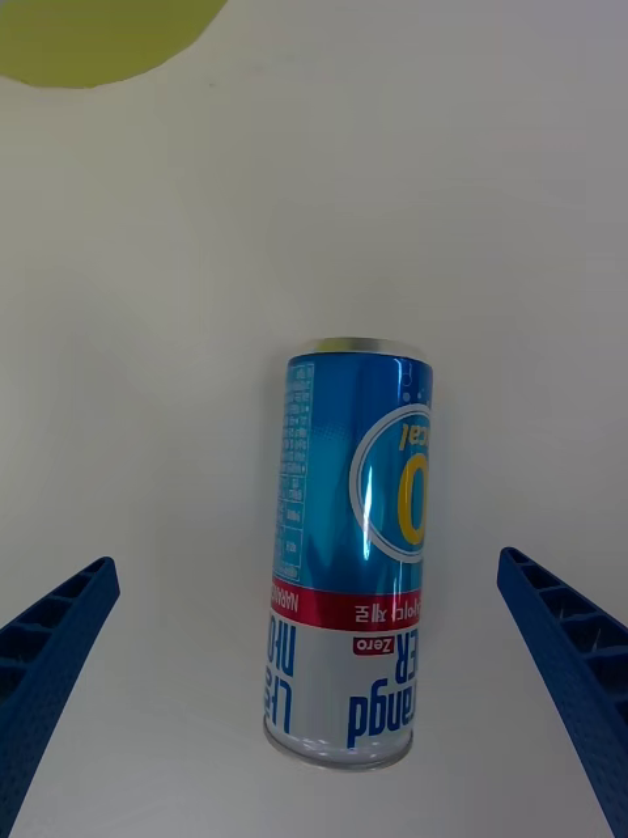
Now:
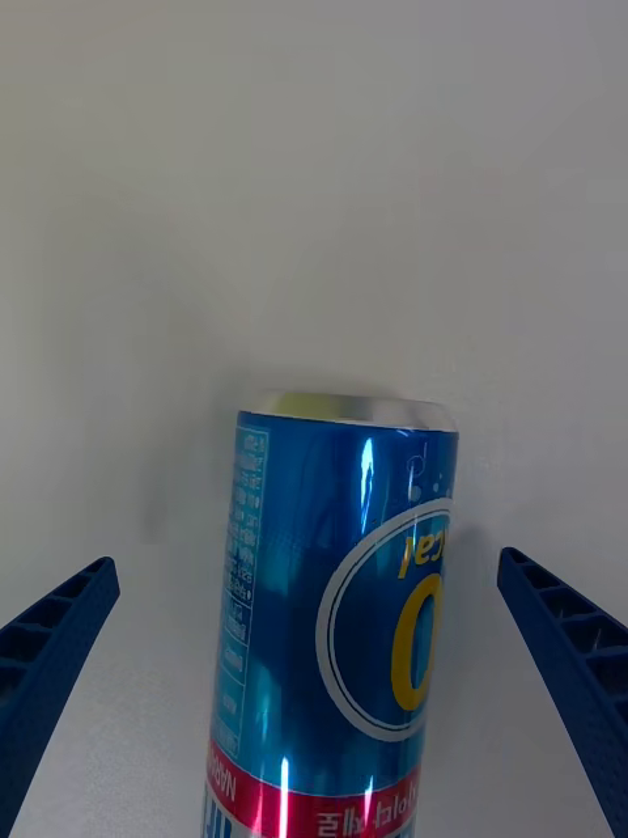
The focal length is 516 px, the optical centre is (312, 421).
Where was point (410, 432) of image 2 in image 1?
[401, 359]
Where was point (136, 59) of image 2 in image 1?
[207, 149]
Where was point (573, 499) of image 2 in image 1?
[516, 429]
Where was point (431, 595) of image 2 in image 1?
[420, 468]
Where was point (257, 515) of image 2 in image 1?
[307, 416]
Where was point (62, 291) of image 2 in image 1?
[155, 298]
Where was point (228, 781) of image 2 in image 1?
[292, 599]
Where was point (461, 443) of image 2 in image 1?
[435, 393]
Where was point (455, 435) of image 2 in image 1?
[430, 368]
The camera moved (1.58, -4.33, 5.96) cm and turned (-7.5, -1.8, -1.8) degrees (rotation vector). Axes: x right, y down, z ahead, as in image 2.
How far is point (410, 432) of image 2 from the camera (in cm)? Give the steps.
Same point in image 1: (401, 359)
Lens distortion: small
With the camera's turn undone = (401, 359) rotated by (7.5, 1.8, 1.8) degrees = (423, 292)
Disparity in y = 292 - 432 = -140 px
Pixels from centre = 292 - 421 = -129 px
Depth = (focal length * move down - pixels from centre * move ahead) / disparity = (516 * (-4.33) - (-129) * 5.96) / (-140) = (-2234.28 - (-768.84)) / (-140) = -1465.44 / (-140) = 10.5 cm
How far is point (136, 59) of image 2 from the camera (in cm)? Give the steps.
Same point in image 1: (207, 149)
Lens distortion: small
With the camera's turn undone = (207, 149) rotated by (7.5, 1.8, 1.8) degrees = (226, 54)
Disparity in x = 226 - 136 = 90 px
Pixels from centre = 226 - 312 = -86 px
Depth = (focal length * move right - pixels from centre * move ahead) / disparity = (516 * 1.58 - (-86) * 5.96) / 90 = (815.28 - (-512.56)) / 90 = 1327.84 / 90 = 14.8 cm
